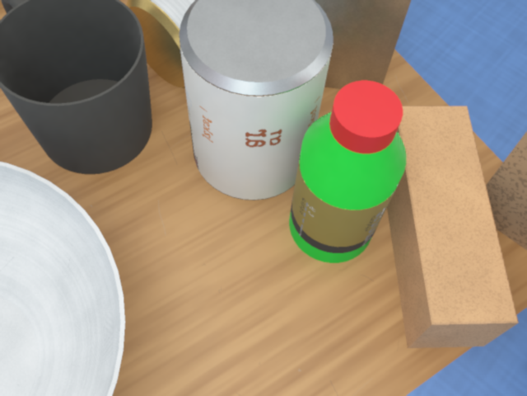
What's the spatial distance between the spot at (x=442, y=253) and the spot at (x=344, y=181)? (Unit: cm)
7 cm

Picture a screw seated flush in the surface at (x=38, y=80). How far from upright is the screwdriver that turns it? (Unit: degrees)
86°

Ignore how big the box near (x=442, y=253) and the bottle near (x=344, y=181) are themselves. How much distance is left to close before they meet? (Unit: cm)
1 cm

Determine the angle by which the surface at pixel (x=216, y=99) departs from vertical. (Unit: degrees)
0°

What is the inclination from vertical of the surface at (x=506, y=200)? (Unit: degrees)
0°

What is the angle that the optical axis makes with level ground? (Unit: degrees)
62°

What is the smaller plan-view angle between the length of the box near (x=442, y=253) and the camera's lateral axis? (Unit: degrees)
88°

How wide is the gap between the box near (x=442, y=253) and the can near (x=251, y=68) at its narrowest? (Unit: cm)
4 cm

